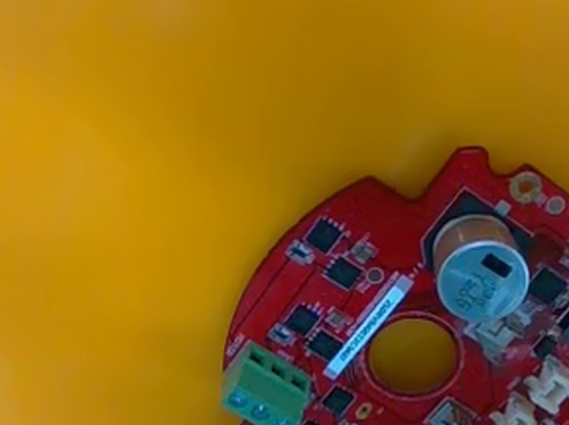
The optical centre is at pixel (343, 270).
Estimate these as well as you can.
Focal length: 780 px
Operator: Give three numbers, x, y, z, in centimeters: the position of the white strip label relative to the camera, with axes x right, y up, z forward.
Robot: (1.1, -0.4, 15.5)
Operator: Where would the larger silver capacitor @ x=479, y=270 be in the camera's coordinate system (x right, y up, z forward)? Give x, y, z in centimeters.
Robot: (2.4, 0.0, 13.6)
